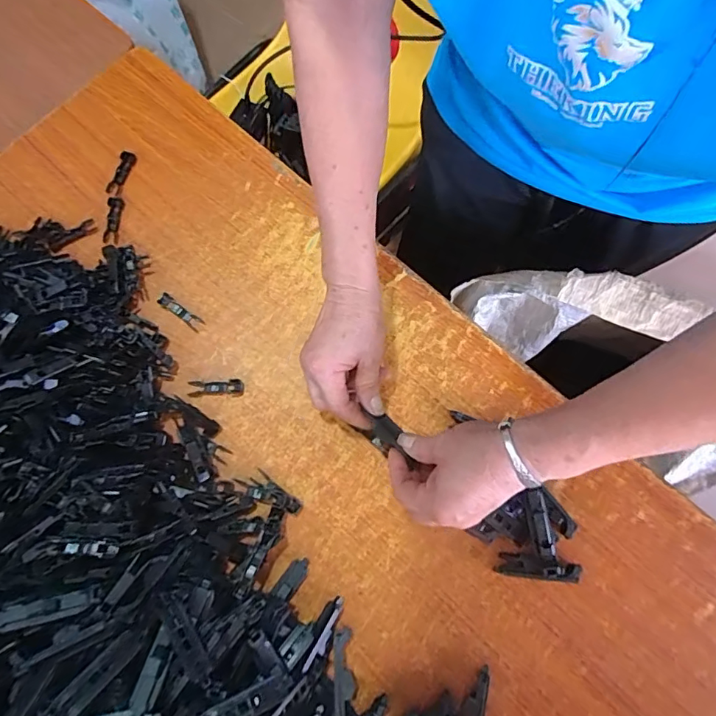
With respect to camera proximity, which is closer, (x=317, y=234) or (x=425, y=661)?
(x=425, y=661)

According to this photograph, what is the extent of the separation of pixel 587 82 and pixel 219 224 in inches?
15.61

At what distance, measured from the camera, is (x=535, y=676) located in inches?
17.38

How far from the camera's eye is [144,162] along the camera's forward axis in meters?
0.544

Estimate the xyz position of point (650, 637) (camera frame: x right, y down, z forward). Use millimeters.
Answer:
(260, 248, 449)

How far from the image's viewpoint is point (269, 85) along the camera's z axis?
0.681 m

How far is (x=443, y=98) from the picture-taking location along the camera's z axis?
503 mm

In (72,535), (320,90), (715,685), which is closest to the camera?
(320,90)

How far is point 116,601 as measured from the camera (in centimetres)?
38.5

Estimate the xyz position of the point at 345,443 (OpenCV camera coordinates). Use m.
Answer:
(-0.013, 0.084, 0.482)

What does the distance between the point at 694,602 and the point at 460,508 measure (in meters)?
0.266

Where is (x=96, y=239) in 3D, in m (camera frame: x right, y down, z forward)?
(-0.290, -0.132, 0.516)

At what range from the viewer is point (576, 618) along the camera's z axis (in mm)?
451

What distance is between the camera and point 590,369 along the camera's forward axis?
0.709m

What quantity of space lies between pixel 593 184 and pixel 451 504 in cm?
34.1

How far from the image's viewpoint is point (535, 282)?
1.681ft

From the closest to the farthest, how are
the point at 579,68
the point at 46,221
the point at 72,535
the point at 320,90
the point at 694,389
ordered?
the point at 579,68 < the point at 694,389 < the point at 320,90 < the point at 72,535 < the point at 46,221

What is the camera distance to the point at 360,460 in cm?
47.8

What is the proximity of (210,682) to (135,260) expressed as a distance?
1.301 ft

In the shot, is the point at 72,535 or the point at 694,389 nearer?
the point at 694,389

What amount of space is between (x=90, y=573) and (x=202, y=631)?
0.102 metres

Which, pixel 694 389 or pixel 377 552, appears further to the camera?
pixel 377 552

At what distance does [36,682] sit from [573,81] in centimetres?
52.8
